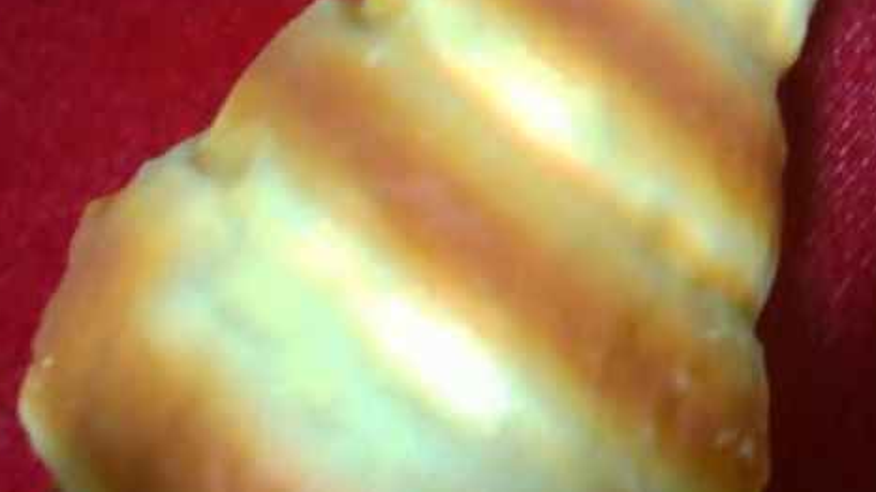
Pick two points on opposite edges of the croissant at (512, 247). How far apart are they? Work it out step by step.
True span ≈ 7.5 cm
Opposite edges: (72, 247), (777, 247)
Apparent span = 777 − 72 = 705 px
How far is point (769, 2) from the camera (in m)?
0.122
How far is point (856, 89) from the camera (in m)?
0.138
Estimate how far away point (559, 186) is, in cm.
10.8
